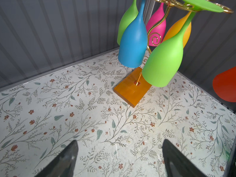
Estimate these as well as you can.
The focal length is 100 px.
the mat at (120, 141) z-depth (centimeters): 34.3
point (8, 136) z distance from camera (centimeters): 31.7
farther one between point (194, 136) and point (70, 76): point (70, 76)
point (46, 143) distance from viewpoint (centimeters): 31.7
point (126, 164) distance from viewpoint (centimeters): 30.8
